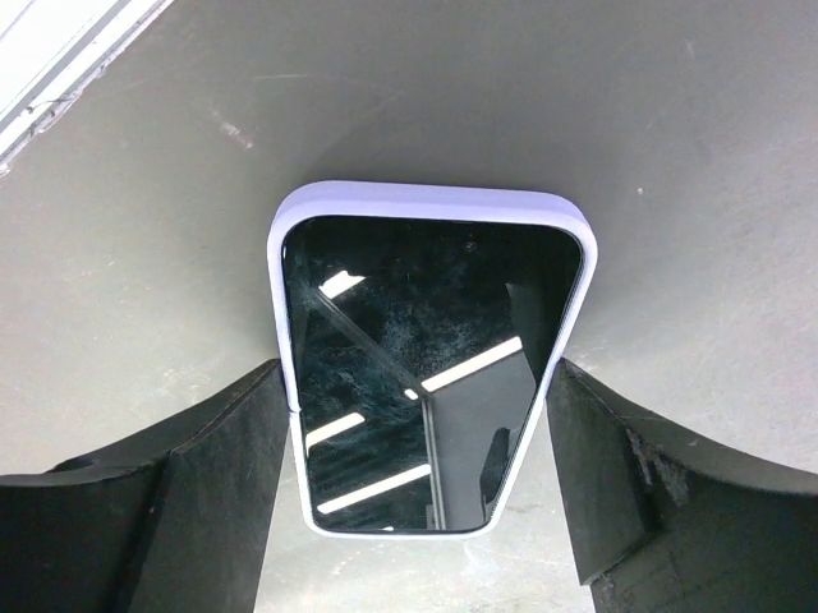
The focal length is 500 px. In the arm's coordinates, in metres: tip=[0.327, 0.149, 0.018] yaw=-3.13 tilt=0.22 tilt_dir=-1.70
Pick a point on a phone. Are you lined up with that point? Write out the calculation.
Phone: pixel (428, 370)
Where the gripper would land: (418, 371)
Gap right in the image ≈ 0.002 m
Gap up in the image ≈ 0.007 m
Image right, in the arm's axes = (cos(yaw), sin(yaw)) = (cos(-3.13), sin(-3.13)) = (-1.000, -0.012)
Image up, in the arm's axes = (-sin(yaw), cos(yaw)) = (0.012, -1.000)
Move = gap right × image right + gap up × image up = 0.002 × (-1.000, -0.012) + 0.007 × (0.012, -1.000) = (-0.002, -0.007) m
Goal = tip + move = (0.327, 0.149) + (-0.002, -0.007) = (0.325, 0.142) m
Distance to move = √((-0.002)² + (-0.007)²) = 0.007 m
Lined up (within 0.02 m)? 0.007 < 0.02, so yes
